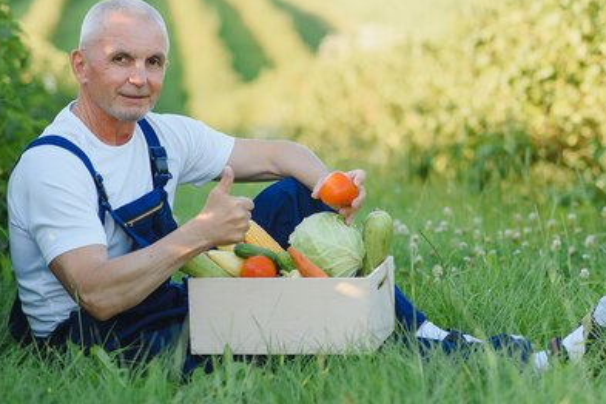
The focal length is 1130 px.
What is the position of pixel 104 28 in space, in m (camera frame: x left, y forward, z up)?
(0.65, 3.67, 0.56)

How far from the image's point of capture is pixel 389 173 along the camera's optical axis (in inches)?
335

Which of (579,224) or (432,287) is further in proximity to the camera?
(579,224)

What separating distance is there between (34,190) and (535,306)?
6.19 ft

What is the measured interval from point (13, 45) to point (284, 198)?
8.76 ft

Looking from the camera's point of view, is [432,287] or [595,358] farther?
[432,287]

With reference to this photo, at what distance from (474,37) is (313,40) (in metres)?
17.1

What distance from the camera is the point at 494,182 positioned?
22.9ft

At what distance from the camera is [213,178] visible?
431 cm

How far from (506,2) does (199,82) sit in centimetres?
1181

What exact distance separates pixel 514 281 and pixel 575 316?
41cm

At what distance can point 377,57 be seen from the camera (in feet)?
38.4

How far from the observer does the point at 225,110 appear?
54.9 ft

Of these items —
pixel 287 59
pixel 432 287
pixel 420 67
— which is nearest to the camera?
pixel 432 287

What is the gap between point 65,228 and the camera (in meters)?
3.39

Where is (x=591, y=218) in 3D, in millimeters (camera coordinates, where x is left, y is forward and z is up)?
(-1466, 5681, -83)

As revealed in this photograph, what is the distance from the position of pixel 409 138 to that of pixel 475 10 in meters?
1.32

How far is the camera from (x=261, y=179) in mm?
4420

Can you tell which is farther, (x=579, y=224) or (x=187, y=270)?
(x=579, y=224)

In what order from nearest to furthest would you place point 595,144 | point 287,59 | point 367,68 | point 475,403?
1. point 475,403
2. point 595,144
3. point 367,68
4. point 287,59

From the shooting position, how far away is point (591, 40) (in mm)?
7160

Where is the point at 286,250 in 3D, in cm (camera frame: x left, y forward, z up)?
(6, 396, -17)

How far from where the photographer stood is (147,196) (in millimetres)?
3665
